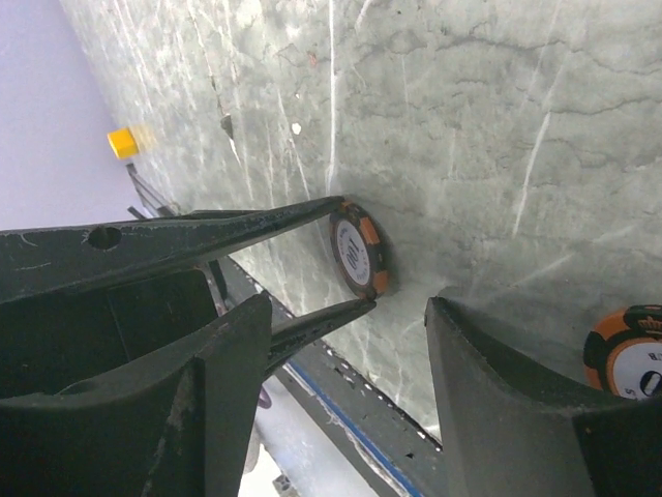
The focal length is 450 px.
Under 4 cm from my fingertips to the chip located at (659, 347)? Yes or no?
No.
